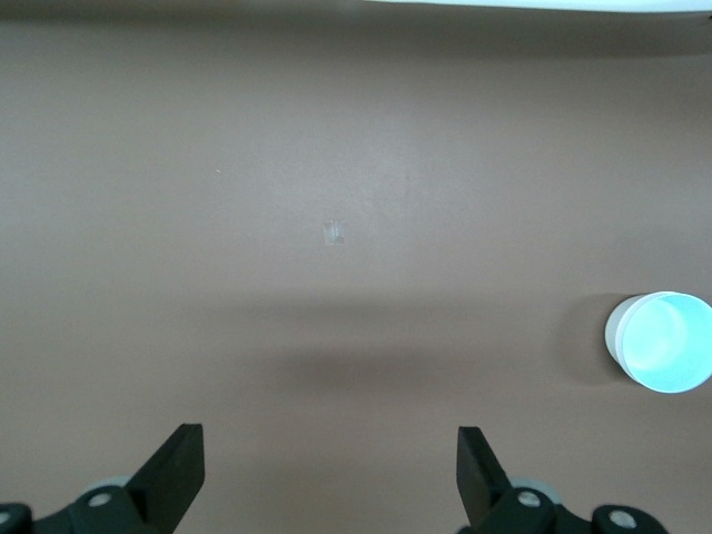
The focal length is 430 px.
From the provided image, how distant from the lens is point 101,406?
560 millimetres

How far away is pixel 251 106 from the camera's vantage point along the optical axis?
518 millimetres

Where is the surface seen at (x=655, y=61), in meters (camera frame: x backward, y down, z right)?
(-0.513, -0.252, 0.355)

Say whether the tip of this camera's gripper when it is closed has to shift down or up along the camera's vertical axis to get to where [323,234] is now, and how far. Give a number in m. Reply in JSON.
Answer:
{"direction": "up", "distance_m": 0.109}

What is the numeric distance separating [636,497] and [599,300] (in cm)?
27.6

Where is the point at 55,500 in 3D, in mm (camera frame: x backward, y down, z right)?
(-573, 306, -408)

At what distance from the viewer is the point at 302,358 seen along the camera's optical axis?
55.4 centimetres

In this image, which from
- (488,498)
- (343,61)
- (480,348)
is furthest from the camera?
(480,348)

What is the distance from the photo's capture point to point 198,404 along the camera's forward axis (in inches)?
22.04

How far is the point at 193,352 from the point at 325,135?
32.1 cm

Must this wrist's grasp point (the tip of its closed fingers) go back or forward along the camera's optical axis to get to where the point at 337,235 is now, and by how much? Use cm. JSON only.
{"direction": "forward", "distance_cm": 37.3}

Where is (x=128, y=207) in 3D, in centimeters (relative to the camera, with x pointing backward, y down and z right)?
(-53.2, -8.0, -28.7)

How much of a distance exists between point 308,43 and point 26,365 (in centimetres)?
54.2

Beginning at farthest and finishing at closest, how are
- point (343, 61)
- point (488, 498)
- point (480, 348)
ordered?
1. point (480, 348)
2. point (343, 61)
3. point (488, 498)

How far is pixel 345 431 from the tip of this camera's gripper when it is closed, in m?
0.424

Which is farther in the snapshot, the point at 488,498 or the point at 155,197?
the point at 155,197

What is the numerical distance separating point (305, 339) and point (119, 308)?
0.788 feet

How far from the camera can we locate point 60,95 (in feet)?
1.690

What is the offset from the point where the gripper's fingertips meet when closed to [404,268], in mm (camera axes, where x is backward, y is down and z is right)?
(-378, -66, 67)

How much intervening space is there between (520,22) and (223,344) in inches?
21.09

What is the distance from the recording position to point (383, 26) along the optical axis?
50.7 centimetres

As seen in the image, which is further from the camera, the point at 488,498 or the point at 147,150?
the point at 147,150

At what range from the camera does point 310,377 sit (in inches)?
21.90

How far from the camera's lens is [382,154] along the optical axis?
0.525 m

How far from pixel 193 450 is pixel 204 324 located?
43.2cm

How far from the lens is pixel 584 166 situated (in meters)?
0.528

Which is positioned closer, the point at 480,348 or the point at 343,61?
the point at 343,61
